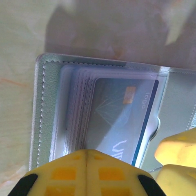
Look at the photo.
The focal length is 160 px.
Operator: Would you say point (88, 65) is behind point (158, 58), depth-wise, from the camera's view? Reply YES or NO.
Robot: NO
Operator: Find the depth of the blue credit card at (117, 122).
Robot: 10 centimetres
Operator: Answer this for the image: point (64, 41) closer to the camera than point (156, 87)? Reply YES or NO.
Robot: YES
Operator: Is the separation between point (26, 146) and the camera under 5 centimetres? Reply YES or NO.
Robot: NO
Operator: What's the range from the camera to point (3, 190)?
Robot: 9 centimetres
Operator: What's the distance from my viewpoint to point (28, 144)?
Robot: 9 centimetres
